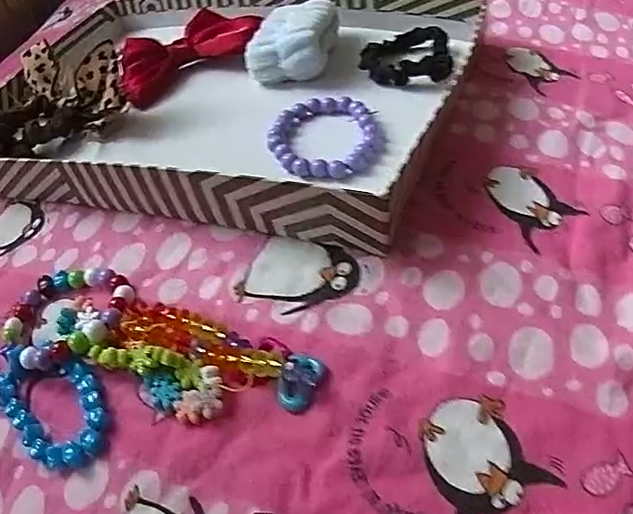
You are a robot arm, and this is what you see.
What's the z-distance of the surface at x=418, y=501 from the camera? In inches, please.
Looks like 6.7 inches.

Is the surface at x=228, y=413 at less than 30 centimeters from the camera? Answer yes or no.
yes

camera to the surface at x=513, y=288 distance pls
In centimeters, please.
22.7 centimeters.

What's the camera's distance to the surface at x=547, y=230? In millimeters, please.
Maybe 248 millimeters.

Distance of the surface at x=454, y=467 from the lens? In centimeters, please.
It's 17.8 centimeters away.

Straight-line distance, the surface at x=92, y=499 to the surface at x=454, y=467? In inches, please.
They're about 5.3 inches apart.

